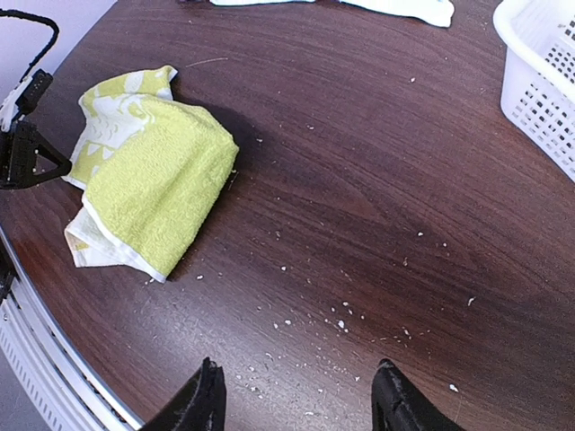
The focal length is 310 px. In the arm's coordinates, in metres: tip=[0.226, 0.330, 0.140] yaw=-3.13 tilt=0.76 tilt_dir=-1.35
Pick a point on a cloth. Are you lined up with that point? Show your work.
Cloth: pixel (436, 13)
Spot straight below the gripper: (330, 341)
Error right in the picture ≈ 0.149 m
Error up in the picture ≈ 0.329 m
Picture right, in the arm's axes = (cos(yaw), sin(yaw)) = (cos(-3.13), sin(-3.13)) = (-1.000, -0.012)
Picture up, in the arm's axes = (-sin(yaw), cos(yaw)) = (0.012, -1.000)
Move = error right * picture right + error up * picture up = 0.149 * (-1.000, -0.012) + 0.329 * (0.012, -1.000) = (-0.145, -0.331) m
Target = tip + move = (0.226, 0.330) + (-0.145, -0.331) = (0.081, -0.001) m
Length of the move = sqrt((-0.145)^2 + (-0.331)^2) = 0.361 m
Lined up (within 0.02 m)? 0.361 >= 0.02, so no
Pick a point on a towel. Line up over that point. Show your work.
Towel: pixel (153, 156)
Spot straight below the gripper: (330, 341)
Error right in the picture ≈ -0.130 m
Error up in the picture ≈ 0.141 m
Picture right, in the arm's axes = (cos(yaw), sin(yaw)) = (cos(-3.13), sin(-3.13)) = (-1.000, -0.012)
Picture up, in the arm's axes = (-sin(yaw), cos(yaw)) = (0.012, -1.000)
Move = error right * picture right + error up * picture up = -0.130 * (-1.000, -0.012) + 0.141 * (0.012, -1.000) = (0.132, -0.139) m
Target = tip + move = (0.226, 0.330) + (0.132, -0.139) = (0.358, 0.191) m
Length of the move = sqrt(0.132^2 + (-0.139)^2) = 0.192 m
Already lined up (within 0.02 m)? 0.192 >= 0.02, so no
